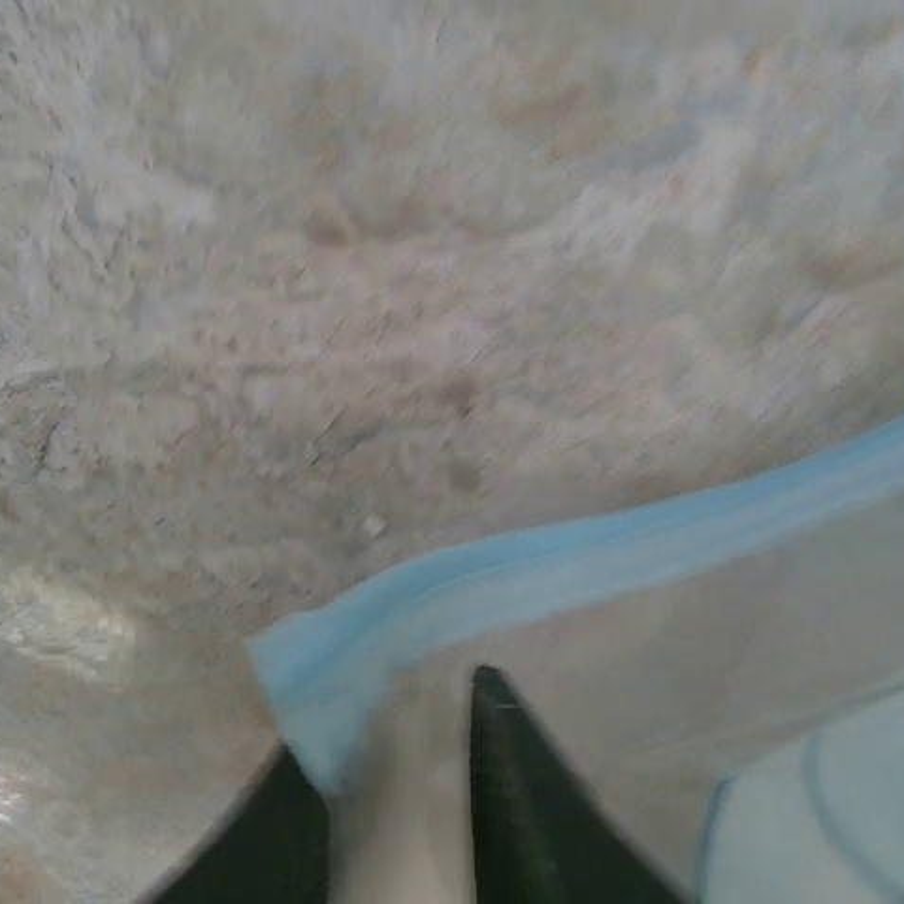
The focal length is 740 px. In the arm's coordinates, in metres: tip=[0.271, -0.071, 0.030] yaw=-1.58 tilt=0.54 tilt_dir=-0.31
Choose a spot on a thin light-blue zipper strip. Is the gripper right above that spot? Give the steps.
Thin light-blue zipper strip: pixel (326, 663)
Where the gripper would land: (389, 663)
Offset right in the image ≈ -0.010 m
Offset up in the image ≈ 0.001 m
Image right, in the arm's axes = (cos(yaw), sin(yaw)) = (cos(-1.58), sin(-1.58)) = (-0.009, -1.000)
Image up, in the arm's axes = (-sin(yaw), cos(yaw)) = (1.000, -0.009)
Move = offset right × image right + offset up × image up = -0.010 × (-0.009, -1.000) + 0.001 × (1.000, -0.009) = (0.001, 0.010) m
Goal = tip + move = (0.271, -0.071) + (0.001, 0.010) = (0.272, -0.061) m
Distance to move = √(0.001² + 0.010²) = 0.010 m
Lined up (within 0.02 m)? 0.010 < 0.02, so yes
